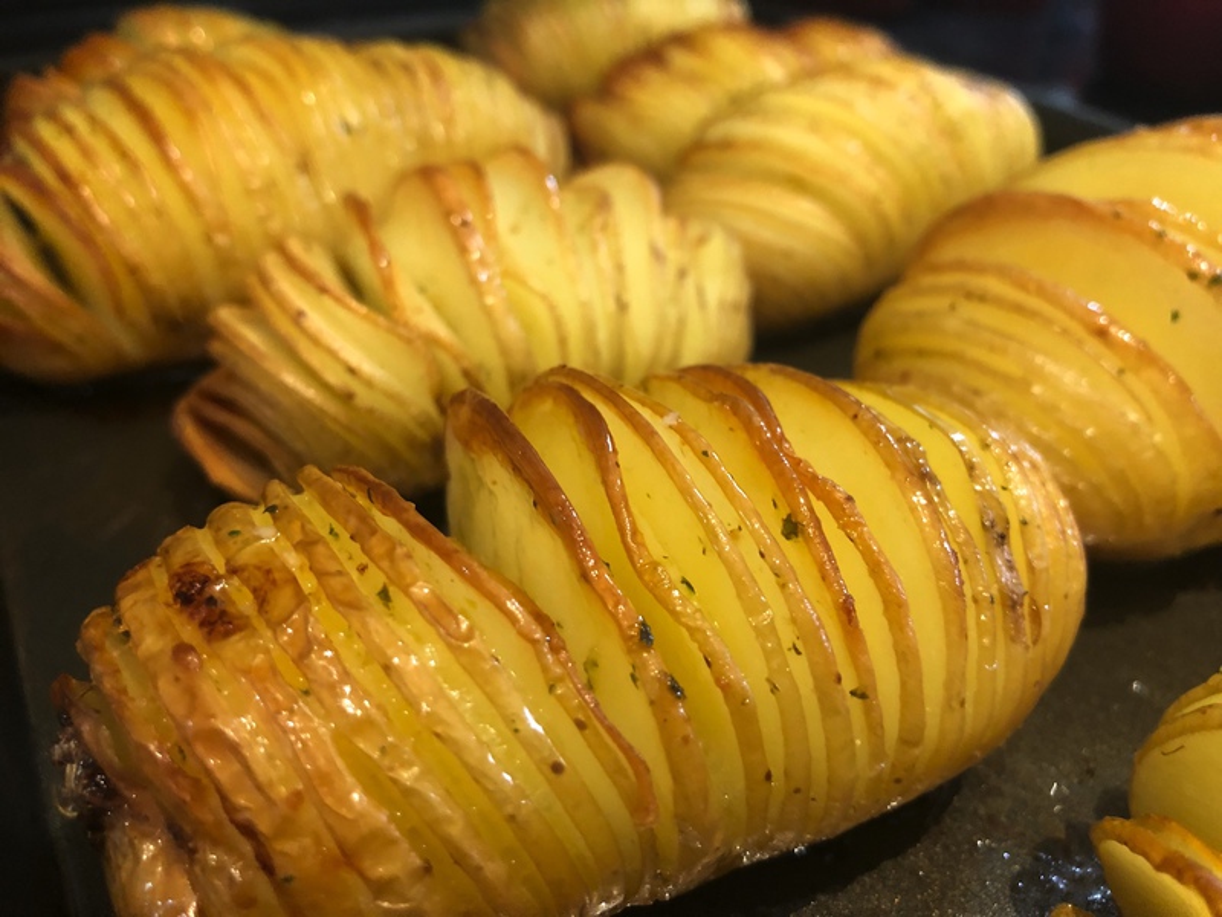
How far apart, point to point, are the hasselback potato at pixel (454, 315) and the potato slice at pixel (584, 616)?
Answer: 63 millimeters
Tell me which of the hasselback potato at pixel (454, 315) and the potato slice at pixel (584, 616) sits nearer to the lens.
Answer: the potato slice
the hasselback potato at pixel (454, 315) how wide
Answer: 41 millimeters
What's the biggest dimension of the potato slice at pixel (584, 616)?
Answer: 51 millimeters
